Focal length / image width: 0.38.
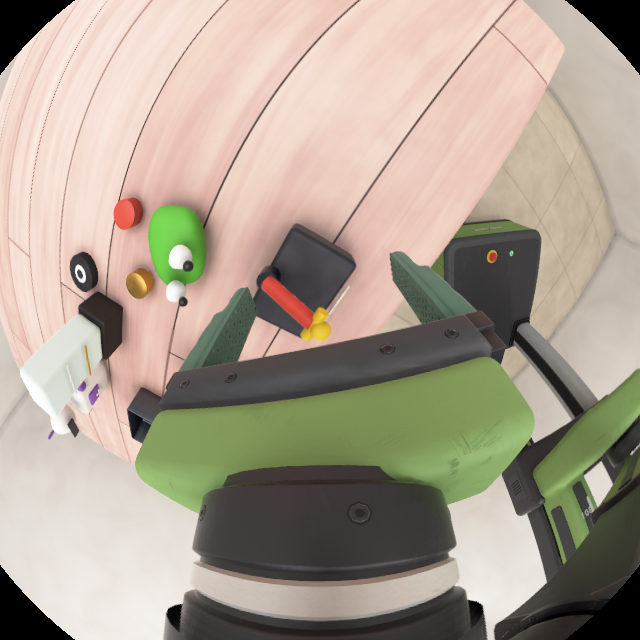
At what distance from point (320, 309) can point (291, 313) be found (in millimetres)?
24

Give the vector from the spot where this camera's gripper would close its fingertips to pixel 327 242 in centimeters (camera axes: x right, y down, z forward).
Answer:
(0.7, -4.5, 3.7)

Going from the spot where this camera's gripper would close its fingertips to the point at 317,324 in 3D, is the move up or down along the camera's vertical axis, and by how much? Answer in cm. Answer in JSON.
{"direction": "down", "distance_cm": 3.2}

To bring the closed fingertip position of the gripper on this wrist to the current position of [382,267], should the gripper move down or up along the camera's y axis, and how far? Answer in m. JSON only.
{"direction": "up", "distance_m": 0.028}

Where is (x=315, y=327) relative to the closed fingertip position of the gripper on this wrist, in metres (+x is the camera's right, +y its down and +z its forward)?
(-0.004, 0.034, 0.002)

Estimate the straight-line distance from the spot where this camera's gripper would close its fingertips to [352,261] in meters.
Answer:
0.051

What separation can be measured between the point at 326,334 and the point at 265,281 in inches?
2.66

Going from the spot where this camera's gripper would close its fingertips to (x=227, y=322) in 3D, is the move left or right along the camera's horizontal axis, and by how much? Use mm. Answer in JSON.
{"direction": "left", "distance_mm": 56}

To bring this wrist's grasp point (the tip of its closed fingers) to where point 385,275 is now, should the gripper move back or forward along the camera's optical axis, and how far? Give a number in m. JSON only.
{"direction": "forward", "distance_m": 0.073}

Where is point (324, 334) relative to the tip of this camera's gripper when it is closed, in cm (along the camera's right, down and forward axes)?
(0.3, 3.9, 0.3)

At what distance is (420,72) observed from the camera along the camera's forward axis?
0.136 metres

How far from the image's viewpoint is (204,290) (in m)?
0.264

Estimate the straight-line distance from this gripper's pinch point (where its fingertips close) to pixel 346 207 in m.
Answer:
0.092

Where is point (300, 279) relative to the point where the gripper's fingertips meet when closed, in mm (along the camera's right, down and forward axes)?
(-18, -9, 38)

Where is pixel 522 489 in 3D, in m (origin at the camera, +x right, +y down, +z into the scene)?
(0.504, 0.422, 0.345)

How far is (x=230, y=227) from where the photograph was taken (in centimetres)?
22.7

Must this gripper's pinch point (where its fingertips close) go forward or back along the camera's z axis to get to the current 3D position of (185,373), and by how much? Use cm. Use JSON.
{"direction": "back", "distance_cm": 10.1}

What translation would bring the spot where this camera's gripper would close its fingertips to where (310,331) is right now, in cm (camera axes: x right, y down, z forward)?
(-0.8, 3.7, 0.5)

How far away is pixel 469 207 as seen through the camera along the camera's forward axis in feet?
0.694
